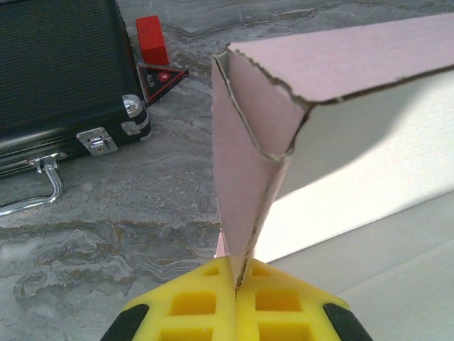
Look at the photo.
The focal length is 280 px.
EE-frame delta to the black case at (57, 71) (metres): left 0.17, up 0.04, forward 0.21
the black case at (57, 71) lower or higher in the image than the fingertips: higher
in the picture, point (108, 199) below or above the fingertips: above
